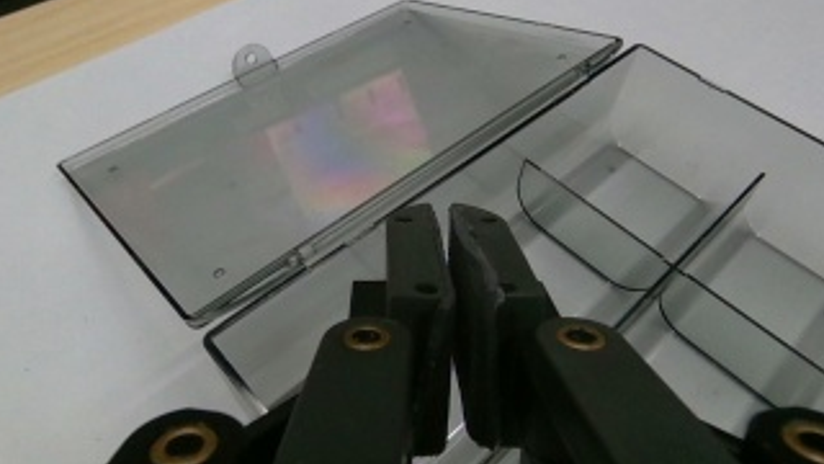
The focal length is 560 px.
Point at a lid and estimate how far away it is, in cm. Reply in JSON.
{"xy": [235, 186], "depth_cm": 21.3}
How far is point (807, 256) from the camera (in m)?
0.20
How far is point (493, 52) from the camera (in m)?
0.24
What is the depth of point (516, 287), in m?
0.08
